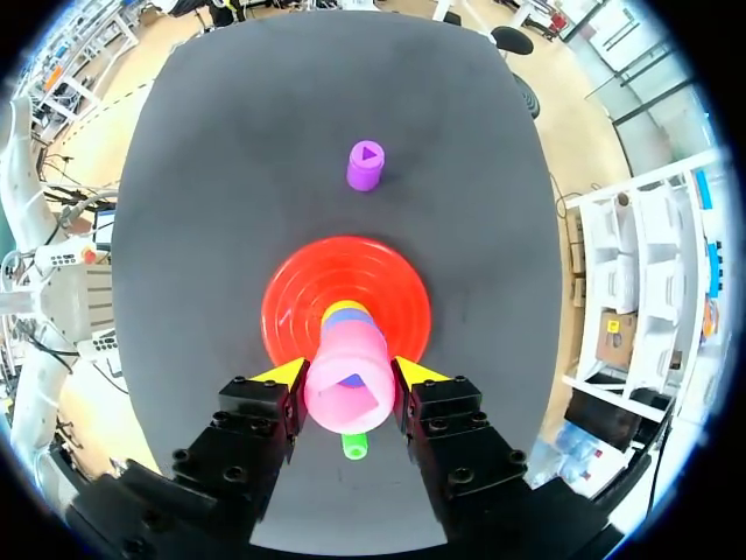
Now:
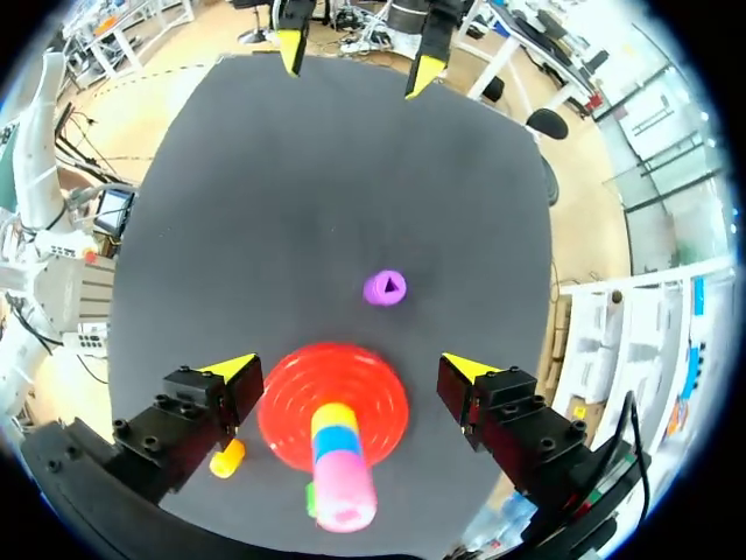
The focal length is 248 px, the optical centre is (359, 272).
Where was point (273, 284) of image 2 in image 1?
[256, 198]
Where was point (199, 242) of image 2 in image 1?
[183, 188]
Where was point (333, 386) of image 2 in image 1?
[336, 282]
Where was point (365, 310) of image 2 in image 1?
[353, 199]
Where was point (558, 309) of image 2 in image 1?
[569, 223]
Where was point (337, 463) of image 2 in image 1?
[338, 333]
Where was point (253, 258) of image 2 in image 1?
[234, 182]
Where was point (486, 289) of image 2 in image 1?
[475, 162]
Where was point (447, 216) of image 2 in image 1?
[413, 104]
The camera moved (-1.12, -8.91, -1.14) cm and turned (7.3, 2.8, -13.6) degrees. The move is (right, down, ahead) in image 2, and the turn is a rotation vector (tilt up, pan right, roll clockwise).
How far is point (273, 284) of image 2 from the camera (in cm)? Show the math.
In image 1: (256, 198)
Lens distortion: too large to triangulate
Depth ~ 26.3 cm
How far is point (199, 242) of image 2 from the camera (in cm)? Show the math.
In image 1: (183, 188)
Lens distortion: too large to triangulate
Depth ~ 25.7 cm
